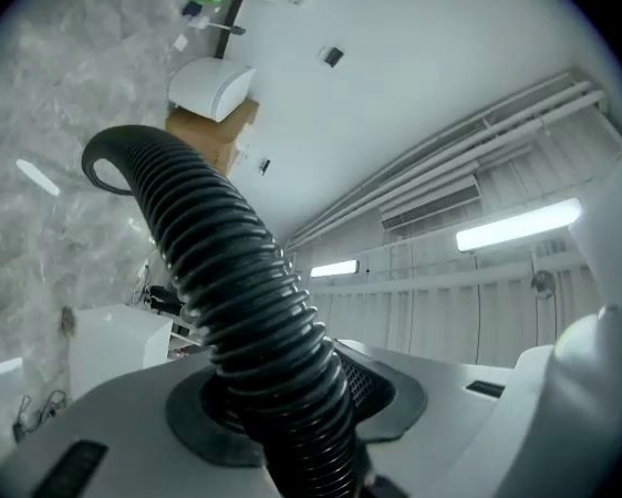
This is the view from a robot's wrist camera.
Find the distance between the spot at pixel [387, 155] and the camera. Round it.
208 cm
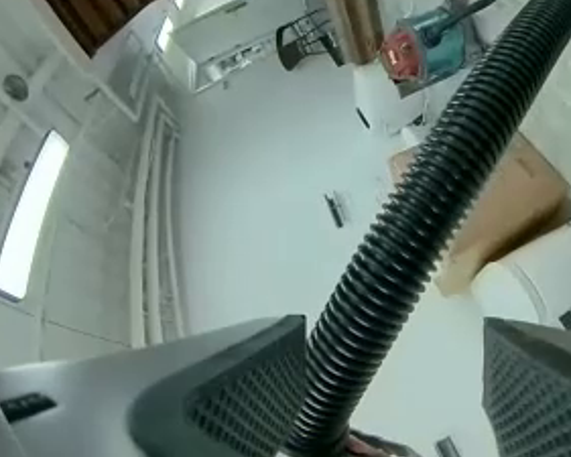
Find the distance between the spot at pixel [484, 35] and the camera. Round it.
99 cm
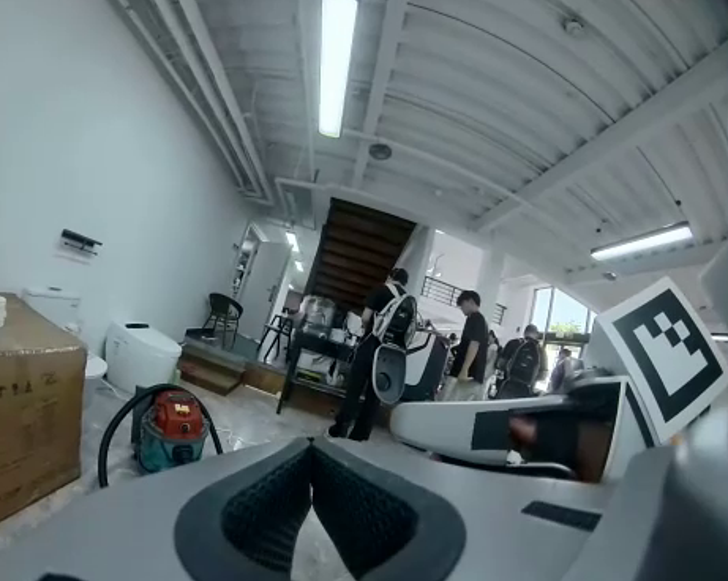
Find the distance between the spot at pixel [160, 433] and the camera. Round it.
64 cm
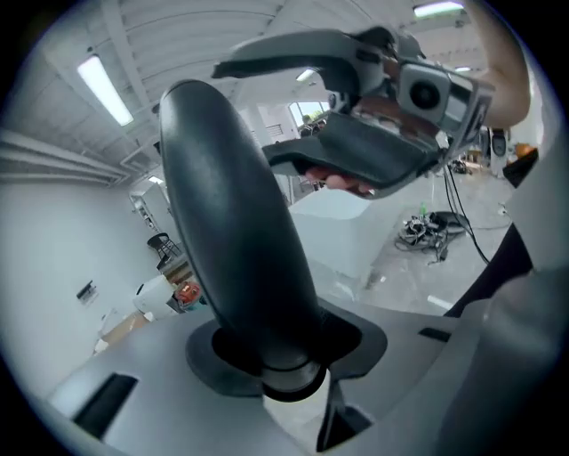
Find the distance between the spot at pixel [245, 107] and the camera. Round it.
244 cm
